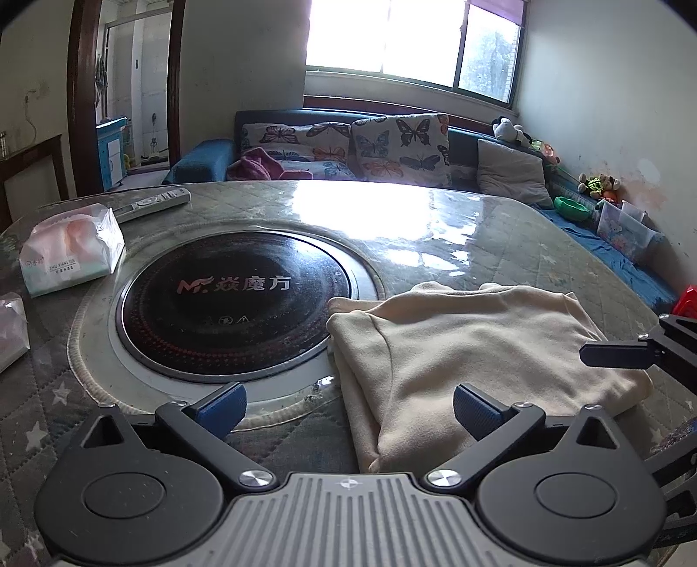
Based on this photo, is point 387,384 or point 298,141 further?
point 298,141

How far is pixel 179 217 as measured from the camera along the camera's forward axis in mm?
402

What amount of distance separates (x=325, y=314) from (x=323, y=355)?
0.05 m

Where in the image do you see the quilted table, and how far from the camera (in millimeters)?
(436,227), 451 millimeters

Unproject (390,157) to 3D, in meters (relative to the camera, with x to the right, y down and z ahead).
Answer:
(0.225, -0.857, 1.709)

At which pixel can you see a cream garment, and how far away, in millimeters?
[479, 349], 218 millimeters

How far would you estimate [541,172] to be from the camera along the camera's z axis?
1915 mm

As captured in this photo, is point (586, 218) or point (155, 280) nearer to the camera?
point (155, 280)

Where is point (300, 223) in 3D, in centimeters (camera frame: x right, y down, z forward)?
(-6.5, -10.8, 40.9)

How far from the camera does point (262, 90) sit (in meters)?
1.55

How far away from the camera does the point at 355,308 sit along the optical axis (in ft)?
0.86

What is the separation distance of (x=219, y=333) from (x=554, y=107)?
3.07 m

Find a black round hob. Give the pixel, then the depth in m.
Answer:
(235, 301), 0.278 m

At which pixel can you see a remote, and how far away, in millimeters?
(153, 203), 406 millimeters

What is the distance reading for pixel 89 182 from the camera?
1608 millimetres

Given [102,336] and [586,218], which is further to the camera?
[586,218]

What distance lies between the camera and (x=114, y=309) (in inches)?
9.76

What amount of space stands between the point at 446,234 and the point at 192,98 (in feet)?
6.10

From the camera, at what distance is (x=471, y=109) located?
2.38 metres

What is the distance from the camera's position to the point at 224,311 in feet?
0.87

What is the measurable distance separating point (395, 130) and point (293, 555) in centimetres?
195.0
